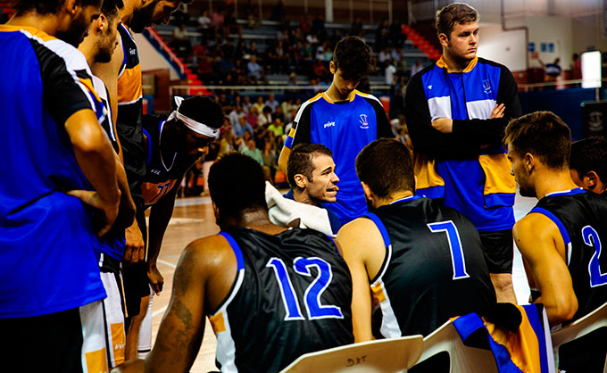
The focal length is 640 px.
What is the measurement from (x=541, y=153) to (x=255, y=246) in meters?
1.49

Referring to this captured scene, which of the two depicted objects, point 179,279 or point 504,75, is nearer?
point 179,279

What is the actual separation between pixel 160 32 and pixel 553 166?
68.1ft

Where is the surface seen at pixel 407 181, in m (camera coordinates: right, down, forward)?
(0.41, -0.02, 2.51)

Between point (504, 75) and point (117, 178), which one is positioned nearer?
point (117, 178)

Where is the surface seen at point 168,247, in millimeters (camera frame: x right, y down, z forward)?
(-1854, 838, 8727)

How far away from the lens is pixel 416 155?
13.1 feet

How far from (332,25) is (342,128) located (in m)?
22.6

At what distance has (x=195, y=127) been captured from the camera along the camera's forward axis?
3111 mm

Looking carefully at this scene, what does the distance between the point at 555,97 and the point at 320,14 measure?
10773 millimetres

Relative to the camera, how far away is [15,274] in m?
1.88

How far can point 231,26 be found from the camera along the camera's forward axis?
22.6 meters

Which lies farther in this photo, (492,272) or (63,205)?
(492,272)

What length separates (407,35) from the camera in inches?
1125

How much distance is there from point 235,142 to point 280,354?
1409cm

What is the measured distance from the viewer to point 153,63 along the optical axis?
21094mm

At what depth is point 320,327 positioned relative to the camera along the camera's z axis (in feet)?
6.55

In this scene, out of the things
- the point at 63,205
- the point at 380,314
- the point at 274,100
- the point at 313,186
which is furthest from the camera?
the point at 274,100

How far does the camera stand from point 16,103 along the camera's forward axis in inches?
73.8

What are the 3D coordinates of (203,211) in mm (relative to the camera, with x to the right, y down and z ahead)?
(-2053, 502, 13016)

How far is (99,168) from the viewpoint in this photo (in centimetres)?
190

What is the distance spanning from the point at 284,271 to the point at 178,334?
380mm

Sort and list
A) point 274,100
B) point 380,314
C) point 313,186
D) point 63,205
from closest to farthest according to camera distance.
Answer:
1. point 63,205
2. point 380,314
3. point 313,186
4. point 274,100
